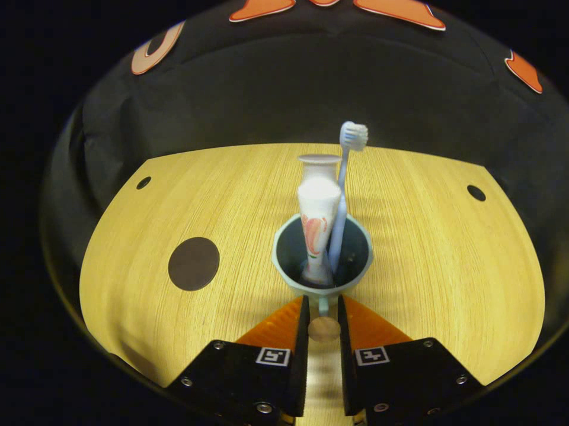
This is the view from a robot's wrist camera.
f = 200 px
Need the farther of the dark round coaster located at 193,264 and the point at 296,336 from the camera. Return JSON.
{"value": "dark round coaster located at 193,264"}

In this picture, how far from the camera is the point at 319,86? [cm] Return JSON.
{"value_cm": 26.1}

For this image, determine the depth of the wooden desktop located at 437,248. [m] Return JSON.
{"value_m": 0.194}

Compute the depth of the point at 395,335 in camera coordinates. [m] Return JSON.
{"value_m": 0.070}

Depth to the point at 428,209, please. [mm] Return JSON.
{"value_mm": 239}

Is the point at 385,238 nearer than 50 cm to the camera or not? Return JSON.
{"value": true}

